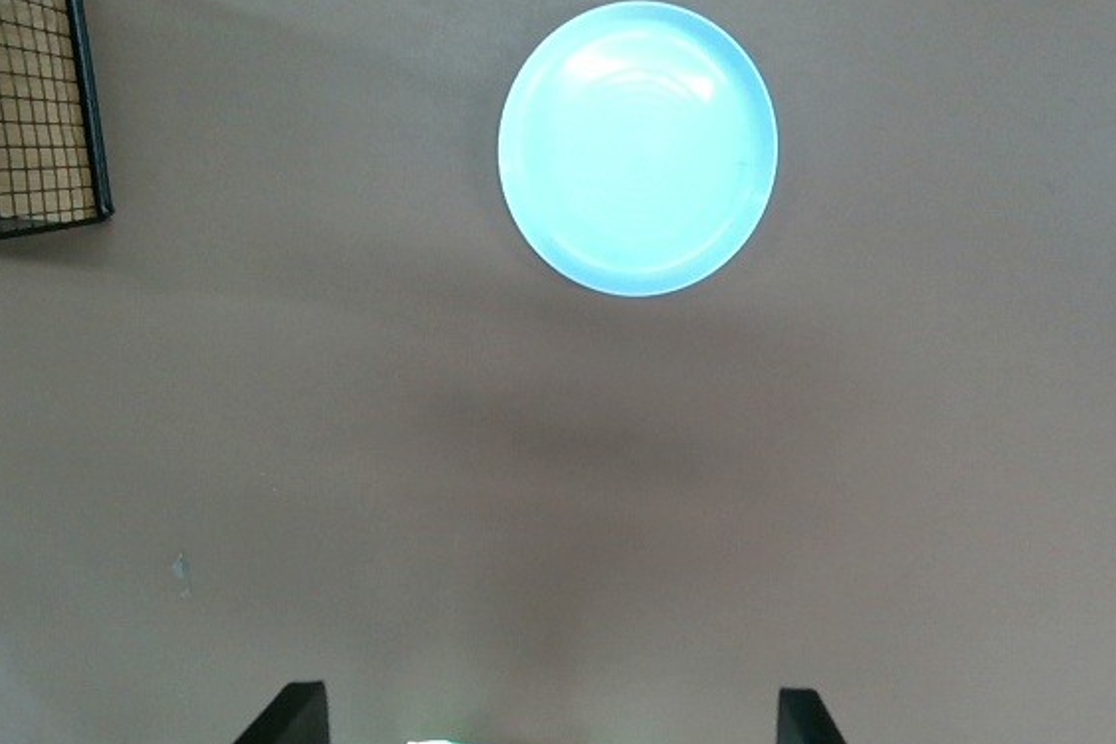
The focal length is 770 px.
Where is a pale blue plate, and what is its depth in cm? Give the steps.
Pixel: (638, 127)
Edge pixels: (638, 2), (638, 295)
Apparent span = 295 - 2 = 293 px
Physical span ≈ 18.8 cm
Depth = focal length · physical span / apparent span = 770 · 18.8 / 293 = 49.4 cm
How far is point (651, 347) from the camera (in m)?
0.572
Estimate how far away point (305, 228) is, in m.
0.531
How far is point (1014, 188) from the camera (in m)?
0.540
